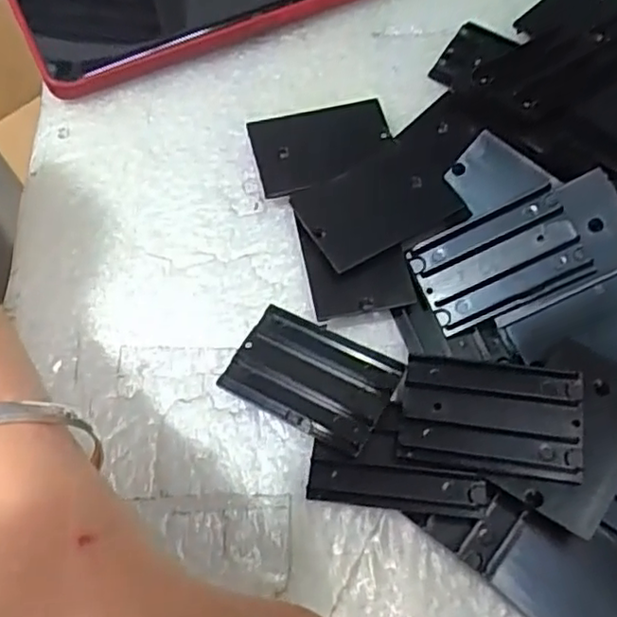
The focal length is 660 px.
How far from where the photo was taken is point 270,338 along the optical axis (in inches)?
9.12

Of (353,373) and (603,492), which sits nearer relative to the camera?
(603,492)

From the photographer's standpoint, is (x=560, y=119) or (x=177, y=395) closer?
(x=177, y=395)

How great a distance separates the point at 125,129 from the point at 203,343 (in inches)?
3.95

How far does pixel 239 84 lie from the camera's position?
0.28m

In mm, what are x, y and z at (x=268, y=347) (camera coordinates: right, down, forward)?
(-14, 14, 230)

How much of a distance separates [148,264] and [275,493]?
0.315ft

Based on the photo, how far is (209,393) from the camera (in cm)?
22.7

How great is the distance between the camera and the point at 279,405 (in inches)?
8.64

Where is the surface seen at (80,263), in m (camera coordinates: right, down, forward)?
(-0.085, -0.017, 0.247)

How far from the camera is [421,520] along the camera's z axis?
20.8 cm

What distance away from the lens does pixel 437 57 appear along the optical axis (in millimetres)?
287

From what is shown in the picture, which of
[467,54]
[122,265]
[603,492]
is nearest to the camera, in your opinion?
[603,492]

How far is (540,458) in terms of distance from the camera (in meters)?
0.20

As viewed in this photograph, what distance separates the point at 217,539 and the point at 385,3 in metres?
0.24

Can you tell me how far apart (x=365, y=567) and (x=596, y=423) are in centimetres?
8.4

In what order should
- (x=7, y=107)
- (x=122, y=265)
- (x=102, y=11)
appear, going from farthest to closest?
(x=7, y=107) > (x=102, y=11) > (x=122, y=265)

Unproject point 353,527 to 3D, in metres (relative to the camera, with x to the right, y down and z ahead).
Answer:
(0.014, 0.070, 0.210)

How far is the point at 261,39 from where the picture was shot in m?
0.29

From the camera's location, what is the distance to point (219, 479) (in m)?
0.22

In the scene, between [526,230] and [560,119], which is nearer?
[526,230]

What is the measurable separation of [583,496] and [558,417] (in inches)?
0.93

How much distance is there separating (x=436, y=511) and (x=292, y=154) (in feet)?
0.47
